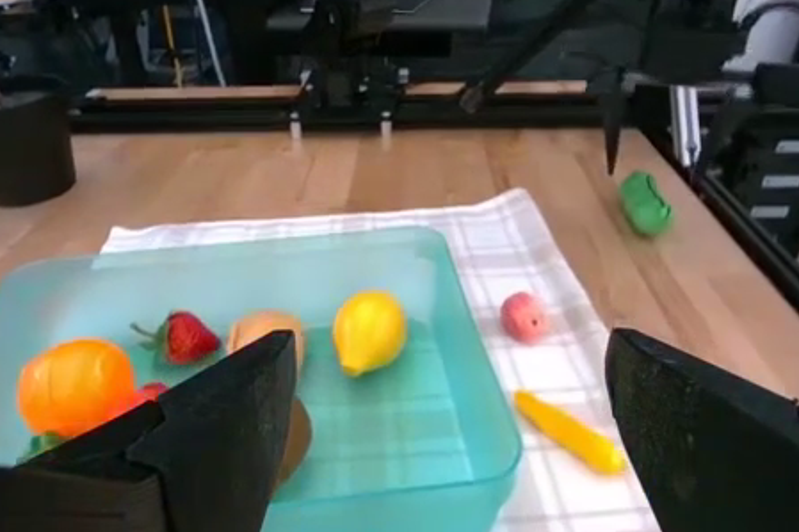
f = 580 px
Prompt: Which do the jaws come closer to, the lemon or the strawberry at (182, 338)?
Response: The lemon

Prompt: Between the green pod at (648, 212) and the orange, which lies closer to the gripper fingers?
Response: The orange

Prompt: Give me the in-plane correction for aiming the gripper at the shallow translucent teal plastic container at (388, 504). Answer in millimetres. No need to be exact.
Response: Left: 11mm; down: 99mm

Prompt: What is the projected distance from the fingertips to the shallow translucent teal plastic container along the approach direction (millimetres)? No need to be exact.
Response: Roughly 71mm

